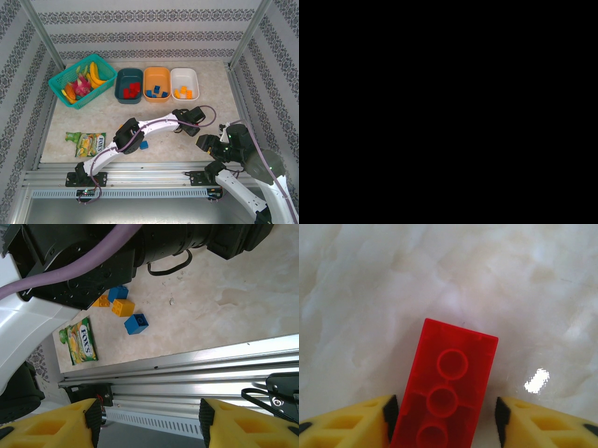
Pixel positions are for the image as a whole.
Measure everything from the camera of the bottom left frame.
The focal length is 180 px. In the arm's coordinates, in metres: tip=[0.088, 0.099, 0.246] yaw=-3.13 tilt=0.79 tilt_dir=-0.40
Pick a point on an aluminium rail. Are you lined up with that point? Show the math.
Aluminium rail: pixel (187, 373)
Going straight down, the gripper lands at: (260, 341)
Error right in the image ≈ -0.123 m
Error up in the image ≈ -0.080 m
Image right, in the arm's axes = (cos(yaw), sin(yaw)) = (cos(-3.13), sin(-3.13)) = (-1.000, -0.012)
Image up, in the arm's axes = (-sin(yaw), cos(yaw)) = (0.012, -1.000)
Move = error right * image right + error up * image up = -0.123 * (-1.000, -0.012) + (-0.080) * (0.012, -1.000) = (0.122, 0.081) m
Goal = tip + move = (0.088, 0.099) + (0.122, 0.081) = (0.210, 0.180) m
Length of the move = sqrt(0.122^2 + 0.081^2) = 0.146 m
Lined up (within 0.02 m)? 0.146 >= 0.02, so no
